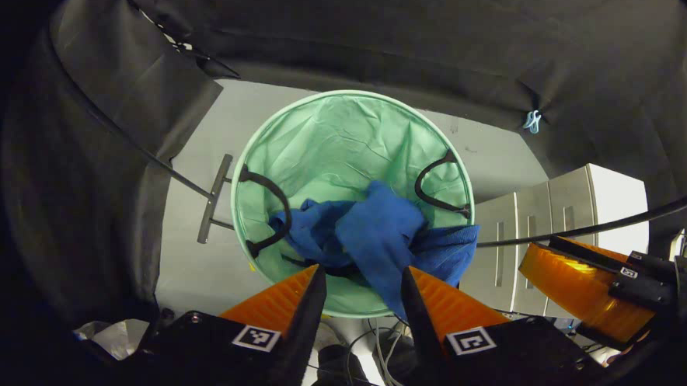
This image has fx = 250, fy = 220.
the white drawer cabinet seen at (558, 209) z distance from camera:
15.5 in
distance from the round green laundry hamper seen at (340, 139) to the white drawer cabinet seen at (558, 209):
21.1 in
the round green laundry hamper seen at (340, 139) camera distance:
21.8 in
